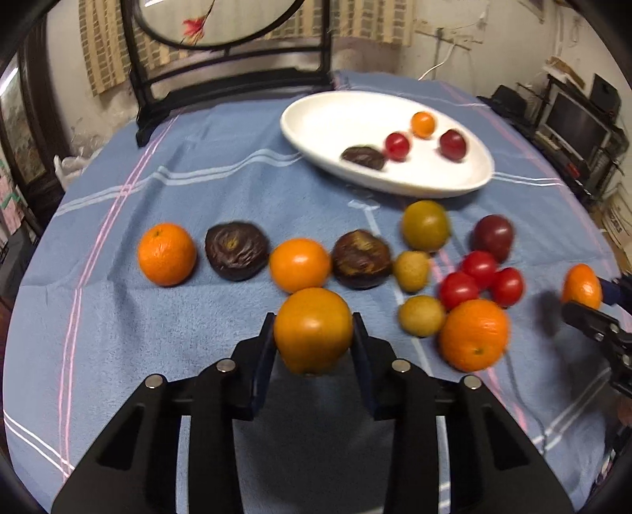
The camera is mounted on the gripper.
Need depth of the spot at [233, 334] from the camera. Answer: about 5 inches
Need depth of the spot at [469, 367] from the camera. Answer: about 4 inches
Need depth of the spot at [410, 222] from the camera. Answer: about 6 inches
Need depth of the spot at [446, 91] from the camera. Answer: about 18 inches
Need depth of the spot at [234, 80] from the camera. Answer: about 13 inches
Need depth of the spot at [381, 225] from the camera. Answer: about 7 inches
